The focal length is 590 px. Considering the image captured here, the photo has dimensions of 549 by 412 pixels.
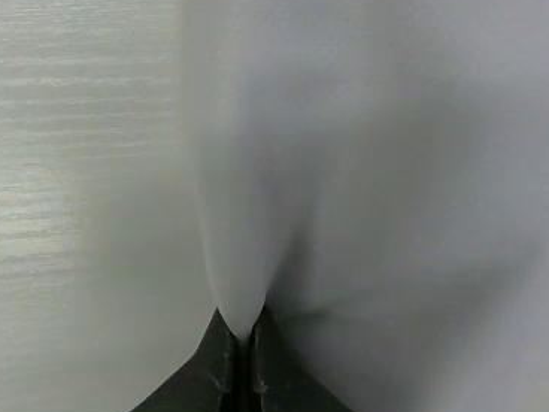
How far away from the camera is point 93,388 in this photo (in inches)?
6.10

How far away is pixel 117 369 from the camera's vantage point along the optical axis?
155 millimetres

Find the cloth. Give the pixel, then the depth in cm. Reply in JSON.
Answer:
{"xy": [448, 108], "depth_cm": 16.0}

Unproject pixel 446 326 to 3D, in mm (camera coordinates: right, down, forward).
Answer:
(52, 36, 175)

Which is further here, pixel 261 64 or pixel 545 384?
pixel 545 384

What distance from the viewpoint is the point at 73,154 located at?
0.142 metres

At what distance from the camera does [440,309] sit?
0.173 m

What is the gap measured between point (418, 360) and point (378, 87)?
0.082 meters

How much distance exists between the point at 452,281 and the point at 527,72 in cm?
6.1

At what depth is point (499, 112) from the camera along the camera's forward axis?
163 mm

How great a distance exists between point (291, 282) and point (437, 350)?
0.172 feet

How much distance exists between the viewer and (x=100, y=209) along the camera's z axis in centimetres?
14.6

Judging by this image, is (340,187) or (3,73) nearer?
(3,73)

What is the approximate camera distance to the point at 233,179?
152 millimetres

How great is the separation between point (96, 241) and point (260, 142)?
0.161 feet

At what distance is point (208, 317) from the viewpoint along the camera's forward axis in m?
0.157

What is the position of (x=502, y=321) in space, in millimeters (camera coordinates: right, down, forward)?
(70, 36, 179)

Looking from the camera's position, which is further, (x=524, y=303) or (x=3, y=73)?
(x=524, y=303)
